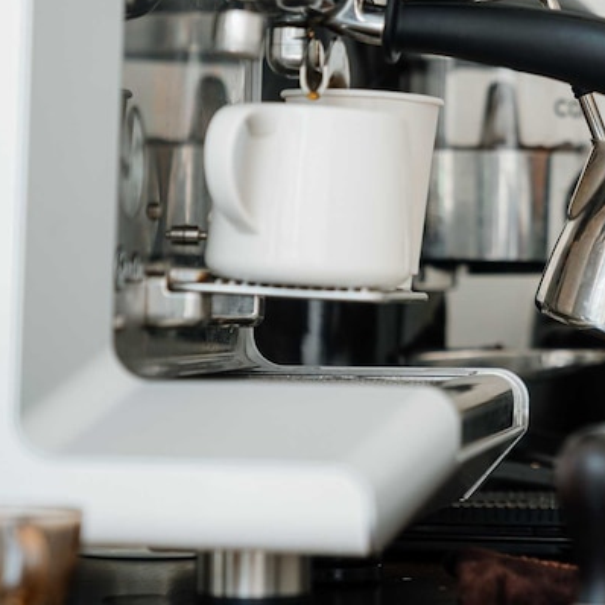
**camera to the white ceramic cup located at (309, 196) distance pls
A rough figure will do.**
102 cm

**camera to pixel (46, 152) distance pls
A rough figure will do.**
96 cm

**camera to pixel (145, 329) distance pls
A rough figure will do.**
105 cm

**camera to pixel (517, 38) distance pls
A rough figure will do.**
108 cm

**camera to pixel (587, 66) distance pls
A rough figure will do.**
107 cm

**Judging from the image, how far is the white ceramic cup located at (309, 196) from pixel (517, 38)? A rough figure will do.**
14 cm

